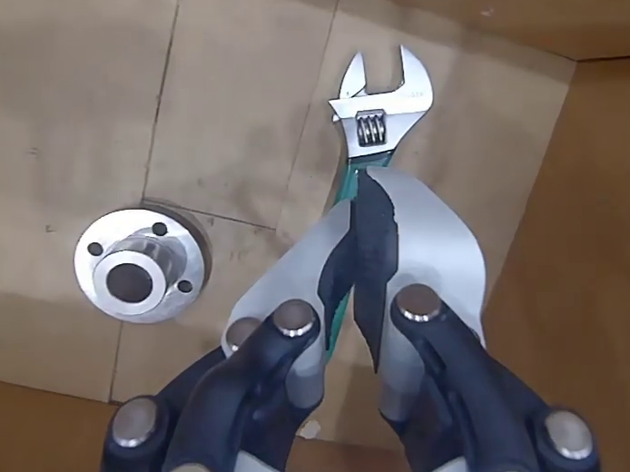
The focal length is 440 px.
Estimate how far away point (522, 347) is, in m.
0.18
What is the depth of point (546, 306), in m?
0.17
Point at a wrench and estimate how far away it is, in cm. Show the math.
Position in the image: (375, 121)
Edges: (336, 99), (397, 144)
Size in pixels = sqrt((397 - 336)^2 + (144 - 99)^2) = 76 px
Real size ≈ 3.3 cm
Distance from the camera = focal length * real size / size in pixels = 440 * 3.3 / 76 = 19.1 cm
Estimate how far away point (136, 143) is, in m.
0.19
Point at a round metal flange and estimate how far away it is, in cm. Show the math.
Position in the image: (142, 264)
Edges: (74, 268), (208, 262)
Size in pixels = sqrt((208 - 74)^2 + (268 - 262)^2) = 134 px
Real size ≈ 5.7 cm
Distance from the camera = focal length * real size / size in pixels = 440 * 5.7 / 134 = 18.7 cm
